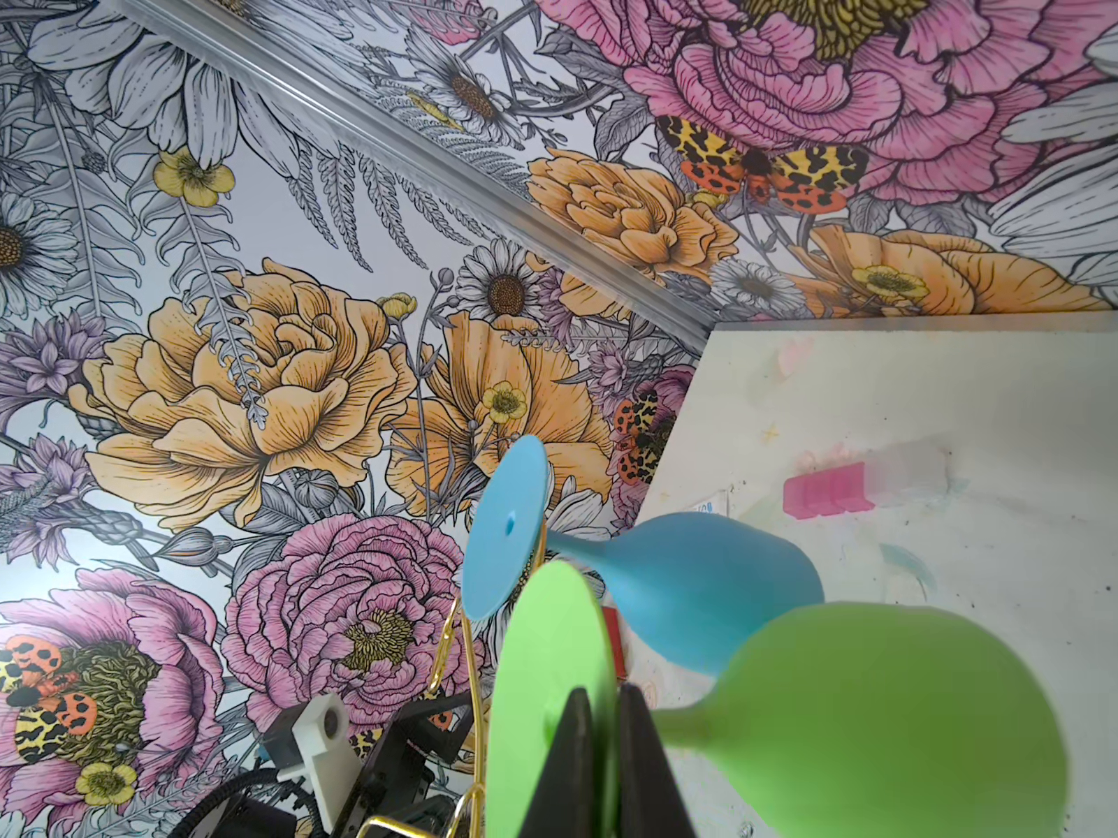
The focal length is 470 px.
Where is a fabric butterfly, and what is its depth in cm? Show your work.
Location: (806, 176)
Opposite edges: (682, 155), (853, 184)
Size in pixels = sqrt((853 - 682)^2 + (184 - 155)^2) = 173 px
Actual size ≈ 13.6 cm
Depth = focal length * actual size / size in pixels = 470 * 13.6 / 173 = 36.9 cm
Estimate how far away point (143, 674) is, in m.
0.59
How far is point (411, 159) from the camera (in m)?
0.57
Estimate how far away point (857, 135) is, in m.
0.30
